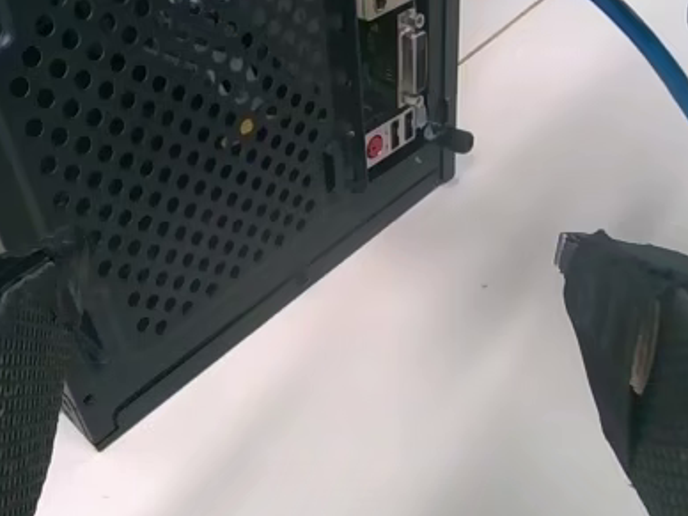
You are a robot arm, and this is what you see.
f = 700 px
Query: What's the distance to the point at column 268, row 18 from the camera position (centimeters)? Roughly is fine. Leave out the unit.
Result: 19
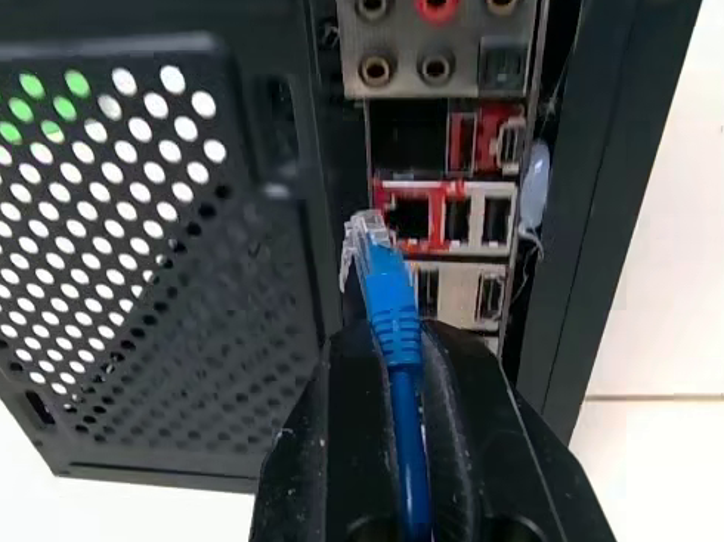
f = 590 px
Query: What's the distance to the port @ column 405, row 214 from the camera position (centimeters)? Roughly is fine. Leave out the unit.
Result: 14
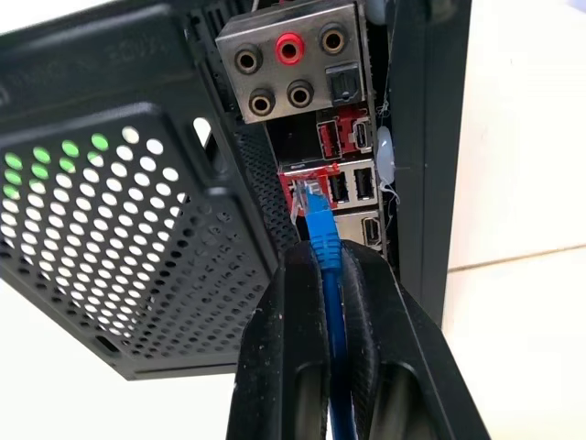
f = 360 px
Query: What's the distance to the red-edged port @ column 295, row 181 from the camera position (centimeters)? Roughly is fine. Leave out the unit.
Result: 12
